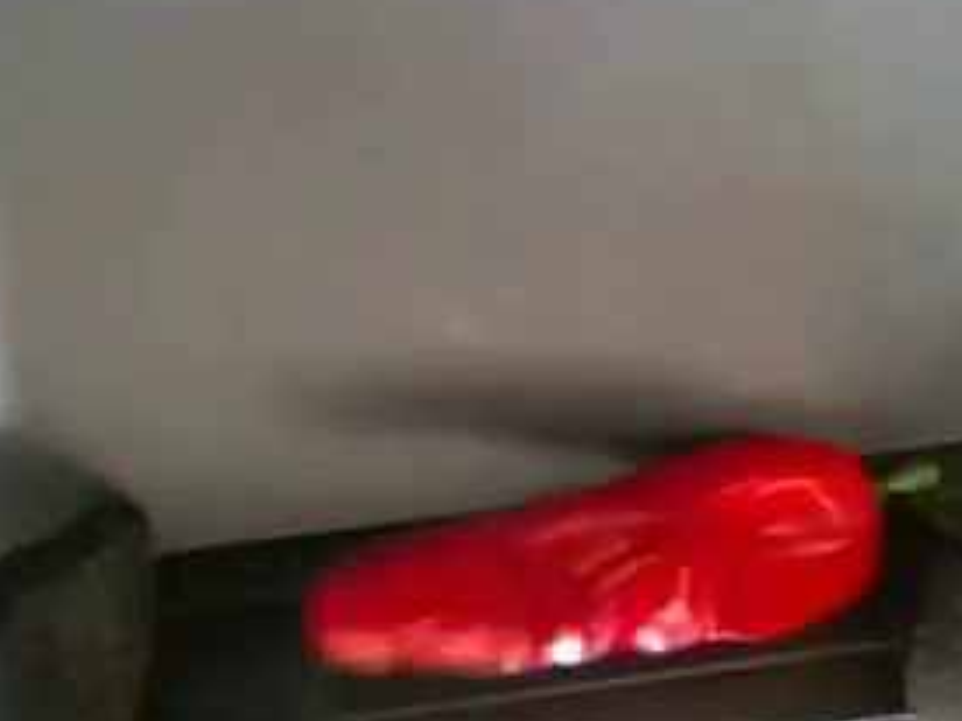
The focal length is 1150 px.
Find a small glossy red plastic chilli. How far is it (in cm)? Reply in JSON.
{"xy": [711, 551], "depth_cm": 9.8}
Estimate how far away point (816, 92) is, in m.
0.07
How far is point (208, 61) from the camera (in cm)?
6.5
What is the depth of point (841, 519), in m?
0.10
